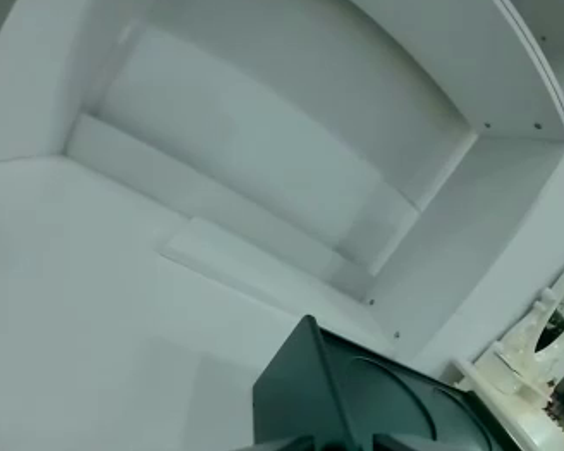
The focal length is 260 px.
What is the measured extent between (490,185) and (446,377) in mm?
711

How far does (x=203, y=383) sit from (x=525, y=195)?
522 millimetres

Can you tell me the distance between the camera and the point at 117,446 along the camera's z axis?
0.096 meters

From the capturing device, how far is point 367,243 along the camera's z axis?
56.6cm

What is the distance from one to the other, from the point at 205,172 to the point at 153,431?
1.435ft

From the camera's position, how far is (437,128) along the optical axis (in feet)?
1.707

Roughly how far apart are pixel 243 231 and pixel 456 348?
2.502 feet

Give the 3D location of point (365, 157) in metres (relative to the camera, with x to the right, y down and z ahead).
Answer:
(0.163, -0.144, 0.527)

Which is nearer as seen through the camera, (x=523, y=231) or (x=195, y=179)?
(x=523, y=231)

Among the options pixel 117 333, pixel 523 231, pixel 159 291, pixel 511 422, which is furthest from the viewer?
pixel 511 422

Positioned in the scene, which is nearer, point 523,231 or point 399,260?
point 523,231

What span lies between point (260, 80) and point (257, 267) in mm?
336

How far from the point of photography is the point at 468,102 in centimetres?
44.9

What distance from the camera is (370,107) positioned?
50.6 cm

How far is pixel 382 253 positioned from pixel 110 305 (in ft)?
1.746

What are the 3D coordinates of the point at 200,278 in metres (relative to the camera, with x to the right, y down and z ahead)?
(-0.097, 0.058, 0.304)

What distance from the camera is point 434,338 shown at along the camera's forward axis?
349 mm

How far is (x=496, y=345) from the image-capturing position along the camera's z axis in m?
0.667

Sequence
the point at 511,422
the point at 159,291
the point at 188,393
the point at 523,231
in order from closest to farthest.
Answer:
the point at 188,393 < the point at 159,291 < the point at 523,231 < the point at 511,422

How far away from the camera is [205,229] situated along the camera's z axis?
44.2cm

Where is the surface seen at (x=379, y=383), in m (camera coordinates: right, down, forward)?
(0.061, 0.101, 0.138)

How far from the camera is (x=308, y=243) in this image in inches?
20.76

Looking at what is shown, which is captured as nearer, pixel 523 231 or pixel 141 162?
pixel 523 231
